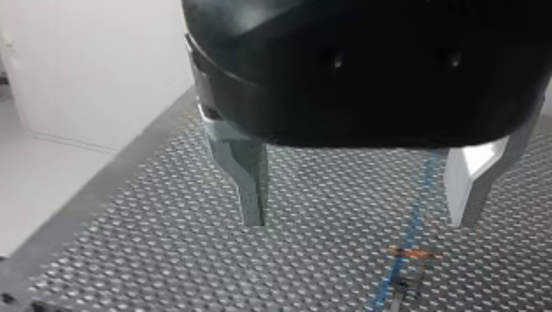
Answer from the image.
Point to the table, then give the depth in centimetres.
[160, 253], 65.9 cm

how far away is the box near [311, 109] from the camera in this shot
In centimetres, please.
I'd need a view that shows the box, and this one doesn't.

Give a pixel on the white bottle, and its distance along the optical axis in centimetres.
I can't tell, because I don't see any white bottle.

